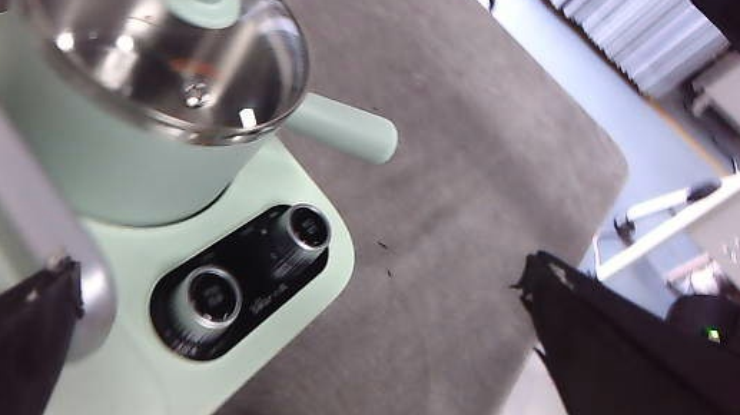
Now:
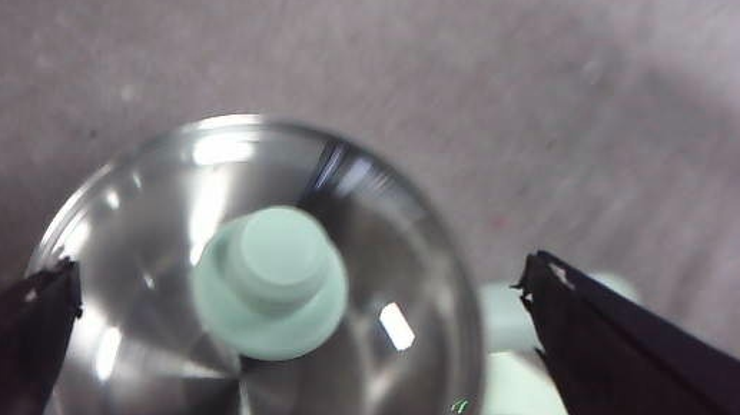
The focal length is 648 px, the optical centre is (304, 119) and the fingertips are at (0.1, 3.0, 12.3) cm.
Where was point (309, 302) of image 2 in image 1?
[219, 2]
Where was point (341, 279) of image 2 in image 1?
[238, 3]
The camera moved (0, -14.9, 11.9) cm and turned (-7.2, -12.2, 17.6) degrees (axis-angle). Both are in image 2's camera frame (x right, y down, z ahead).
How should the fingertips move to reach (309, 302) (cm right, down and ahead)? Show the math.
Match in image 1: (219, 2)
Lens distortion: small
Corrected for the turn = (219, 2) rotated by (7.2, 12.2, -17.6) degrees = (310, -71)
Parallax in y = -71 − 302 = -373 px
Pixels from centre = -71 − 119 = -190 px
Depth = (focal length × move down − pixels from centre × move ahead) ÷ parallax = (648 × (-14.9) − (-190) × 11.9) ÷ (-373) = (-9655.2 − (-2261)) ÷ (-373) = -7394.2 ÷ (-373) = 19.8 cm
Right of the camera = (x − centre x) × depth ÷ focal length = (309 − 304) × 19.8 ÷ 648 = 0.2 cm
Down from the camera = (y − centre y) × depth ÷ focal length = (302 − 119) × 19.8 ÷ 648 = 5.6 cm
From the fingertips = (right, down, depth) − fingertips = (0.2, 5.6, 19.8) − (0.1, 3.0, 12.3) = (0.1, 2.6, 7.5) cm
Between the fingers? no
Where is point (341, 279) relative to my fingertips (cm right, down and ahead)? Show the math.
Match in image 1: (238, 3)
Lens distortion: small
Corrected for the turn = (238, 3) rotated by (7.2, 12.2, -17.6) degrees = (329, -77)
Parallax in y = -77 − 279 = -356 px
Pixels from centre = -77 − 119 = -196 px
Depth = (focal length × move down − pixels from centre × move ahead) ÷ parallax = (648 × (-14.9) − (-196) × 11.9) ÷ (-356) = (-9655.2 − (-2332.4)) ÷ (-356) = -7322.8 ÷ (-356) = 20.6 cm
Right of the camera = (x − centre x) × depth ÷ focal length = (341 − 304) × 20.6 ÷ 648 = 1.2 cm
Down from the camera = (y − centre y) × depth ÷ focal length = (279 − 119) × 20.6 ÷ 648 = 5.1 cm
From the fingertips = (right, down, depth) − fingertips = (1.2, 5.1, 20.6) − (0.1, 3.0, 12.3) = (1.1, 2.1, 8.3) cm
Between the fingers? no
